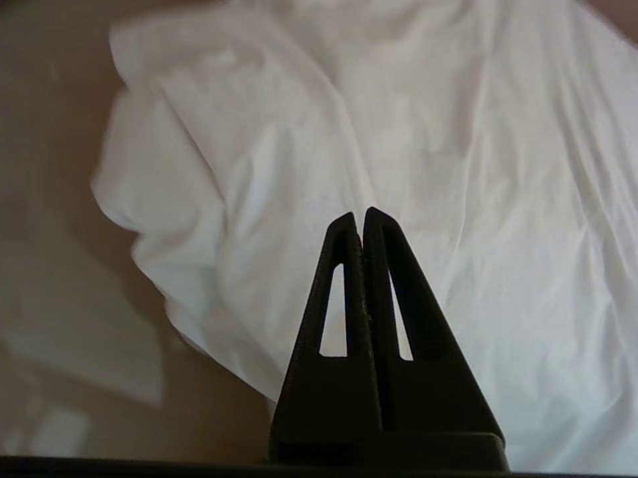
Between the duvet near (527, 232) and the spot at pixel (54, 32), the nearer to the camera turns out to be the duvet near (527, 232).
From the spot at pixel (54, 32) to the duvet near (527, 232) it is 122.3 centimeters.
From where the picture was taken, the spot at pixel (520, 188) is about 63.3 centimeters away.
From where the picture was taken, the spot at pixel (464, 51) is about 80.4 centimeters away.
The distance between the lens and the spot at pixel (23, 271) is 86.5 centimeters.
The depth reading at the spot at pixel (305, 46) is 53.3 centimeters.
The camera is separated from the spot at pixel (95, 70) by 111.7 centimeters.
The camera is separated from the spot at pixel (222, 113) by 40.7 centimeters.
